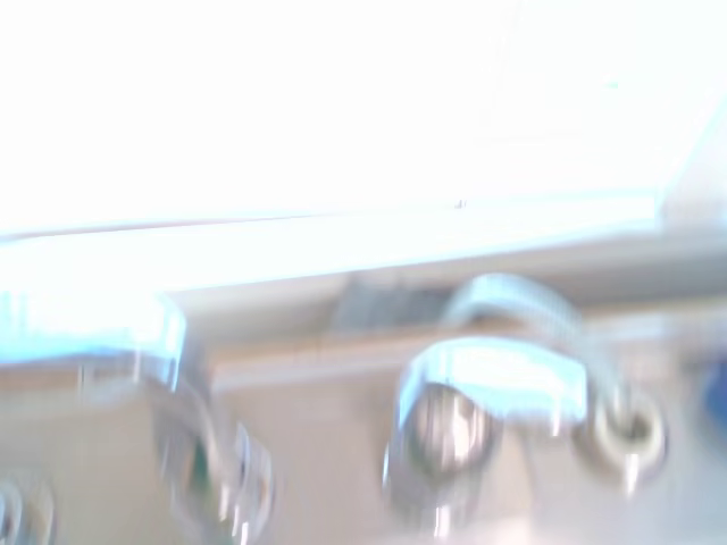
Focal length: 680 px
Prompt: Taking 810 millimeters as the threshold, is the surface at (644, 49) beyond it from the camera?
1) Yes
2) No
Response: 2)

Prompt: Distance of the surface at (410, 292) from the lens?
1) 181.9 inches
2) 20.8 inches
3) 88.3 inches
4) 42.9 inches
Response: 2)

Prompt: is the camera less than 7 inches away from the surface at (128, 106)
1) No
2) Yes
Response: 1)

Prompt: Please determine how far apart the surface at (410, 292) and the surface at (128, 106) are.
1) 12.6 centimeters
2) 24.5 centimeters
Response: 2)

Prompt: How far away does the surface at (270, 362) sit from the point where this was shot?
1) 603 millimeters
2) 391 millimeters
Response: 2)

